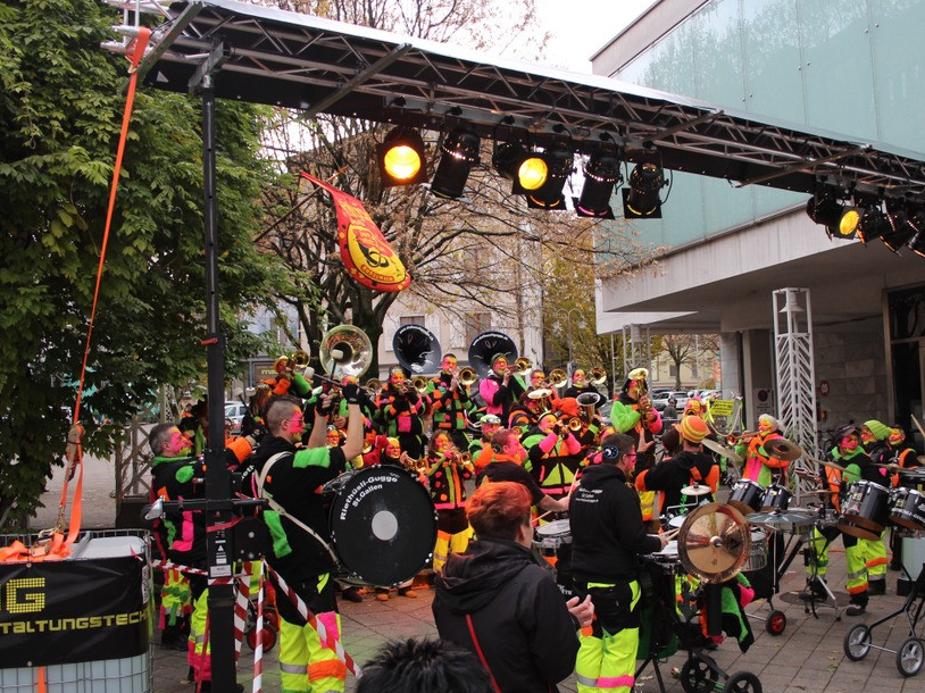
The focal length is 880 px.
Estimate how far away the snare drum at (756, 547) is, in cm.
639.5
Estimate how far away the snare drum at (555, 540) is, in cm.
672.7
